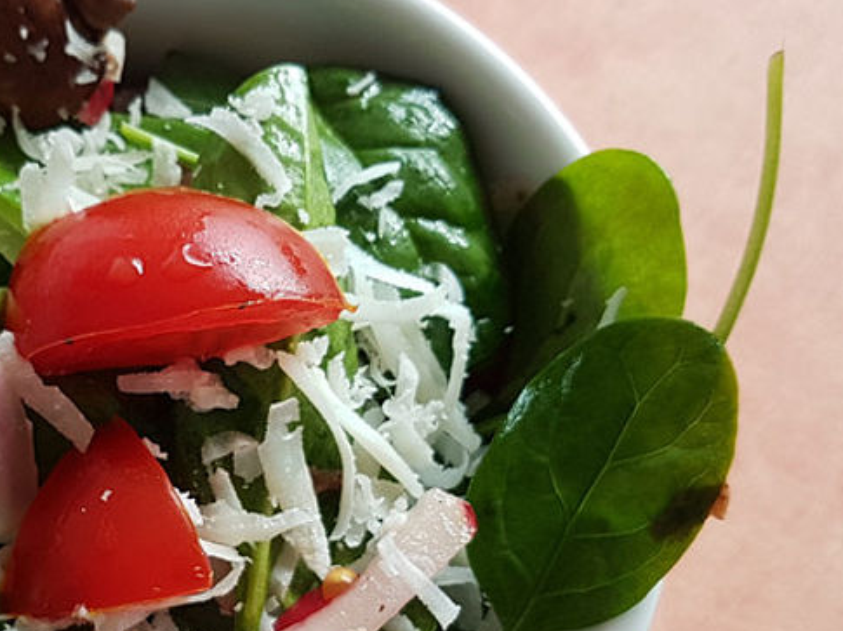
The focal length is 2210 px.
**Could you estimate how far the long green stem located at (x=760, y=200) is from the camera? Round it. Say it as you would aloud.**
Twenty-six centimetres.

**Which lies at a shorter distance from the camera: the spot at pixel (x=729, y=197) or the cooked mushroom piece located at (x=32, y=28)?**
The cooked mushroom piece located at (x=32, y=28).

**If you stretched a string from the long green stem located at (x=760, y=200) straight to the cherry tomato wedge located at (x=164, y=282), how long would it be? Round it. Say it as you would aloud.**
Seven centimetres.

**Okay, the cherry tomato wedge located at (x=164, y=282) versus the spot at pixel (x=831, y=499): which one's closer to the camera?**
The cherry tomato wedge located at (x=164, y=282).

**Estimate how far from the lens the radish slice with red edge located at (x=348, y=619) is. Round it. Say it as you would aloud.**
Twenty-five centimetres.

